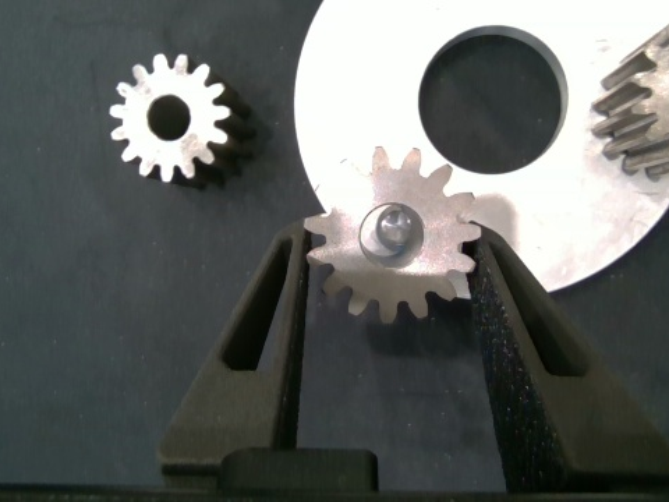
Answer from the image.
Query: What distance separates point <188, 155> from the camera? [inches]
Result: around 5.9 inches
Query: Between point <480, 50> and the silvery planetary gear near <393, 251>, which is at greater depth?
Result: point <480, 50>
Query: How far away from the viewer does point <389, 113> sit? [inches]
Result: around 6.3 inches
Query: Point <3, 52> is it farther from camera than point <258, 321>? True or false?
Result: true
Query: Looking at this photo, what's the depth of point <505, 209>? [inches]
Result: around 6.2 inches
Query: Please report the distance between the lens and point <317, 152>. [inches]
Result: around 6.4 inches
